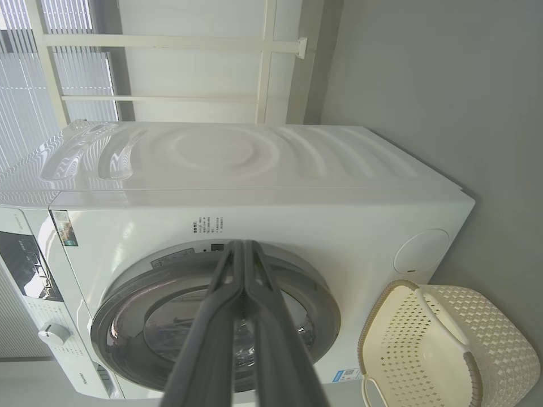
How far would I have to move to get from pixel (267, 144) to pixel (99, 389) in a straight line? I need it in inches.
29.2 inches
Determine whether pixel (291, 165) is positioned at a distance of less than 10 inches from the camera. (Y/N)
N
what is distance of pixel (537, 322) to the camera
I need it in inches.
17.2 inches
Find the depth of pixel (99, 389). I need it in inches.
24.0 inches
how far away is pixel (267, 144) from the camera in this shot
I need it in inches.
26.7 inches
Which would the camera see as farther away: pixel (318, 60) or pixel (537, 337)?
Pixel (318, 60)
